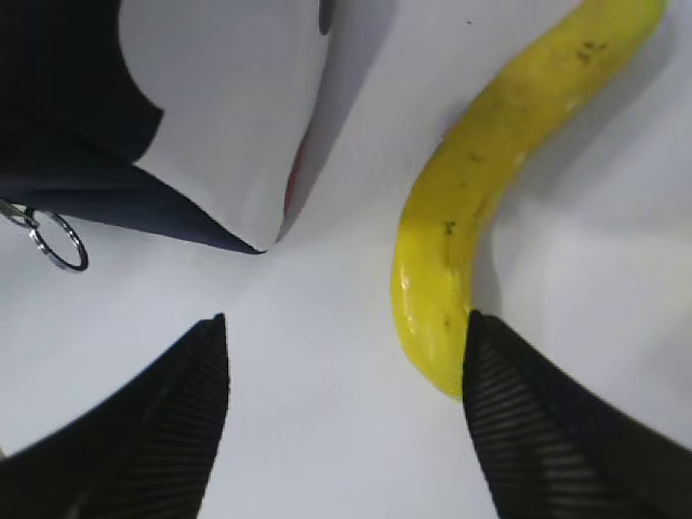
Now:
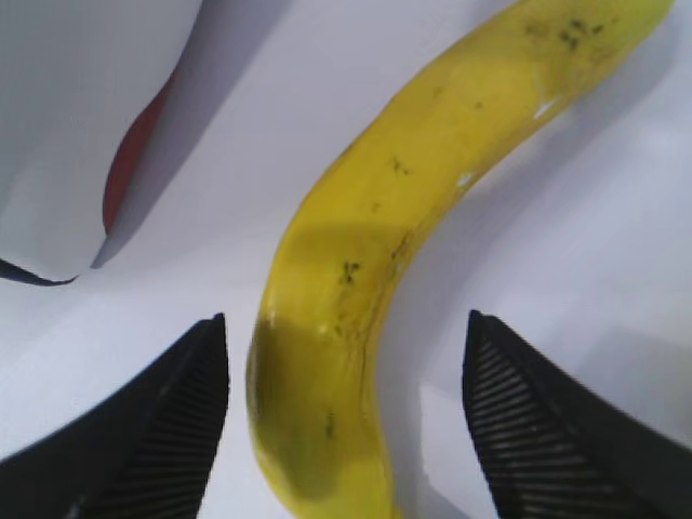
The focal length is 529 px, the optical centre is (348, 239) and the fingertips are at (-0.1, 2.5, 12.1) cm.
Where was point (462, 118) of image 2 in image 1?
[513, 120]
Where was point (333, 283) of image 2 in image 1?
[440, 235]
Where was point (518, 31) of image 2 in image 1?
[546, 57]
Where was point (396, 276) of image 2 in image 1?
[479, 226]
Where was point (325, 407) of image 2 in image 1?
[442, 310]
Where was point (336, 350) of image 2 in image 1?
[446, 275]
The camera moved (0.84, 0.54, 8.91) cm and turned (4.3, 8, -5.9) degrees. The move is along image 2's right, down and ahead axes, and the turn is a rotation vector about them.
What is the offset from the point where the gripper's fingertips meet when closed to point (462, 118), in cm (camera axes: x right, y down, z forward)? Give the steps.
In image 1: (513, 120)
Lens distortion: small
Without the rotation = (513, 120) rotated by (-4.3, -8, 5.9) degrees = (442, 177)
Shift in y = 177 − 118 = 59 px
Pixels from centre = 177 − 239 = -62 px
Depth = (focal length × move down − pixels from centre × move ahead) / shift = (529 × 0.54 − (-62) × 8.91) / 59 = (285.66 − (-552.42)) / 59 = 838.08 / 59 = 14.2 cm
Right of the camera = (x − centre x) × depth / focal length = (462 − 348) × 14.2 / 529 = 3.1 cm
Down from the camera = (y − centre y) × depth / focal length = (118 − 239) × 14.2 / 529 = -3.2 cm
From the fingertips = (right, down, depth) − fingertips = (3.1, -3.2, 14.2) − (-0.1, 2.5, 12.1) = (3.2, -5.7, 2.1) cm
Between the fingers? no
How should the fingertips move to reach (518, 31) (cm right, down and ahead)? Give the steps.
In image 1: (546, 57)
Lens distortion: small
Without the rotation = (546, 57) rotated by (-4.3, -8, 5.9) degrees = (477, 123)
Shift in y = 123 − 31 = 92 px
Pixels from centre = 123 − 239 = -116 px
Depth = (focal length × move down − pixels from centre × move ahead) / shift = (529 × 0.54 − (-116) × 8.91) / 92 = (285.66 − (-1033.56)) / 92 = 1319.22 / 92 = 14.3 cm
Right of the camera = (x − centre x) × depth / focal length = (518 − 348) × 14.3 / 529 = 4.6 cm
Down from the camera = (y − centre y) × depth / focal length = (31 − 239) × 14.3 / 529 = -5.6 cm
From the fingertips = (right, down, depth) − fingertips = (4.6, -5.6, 14.3) − (-0.1, 2.5, 12.1) = (4.7, -8.1, 2.2) cm
Between the fingers? no
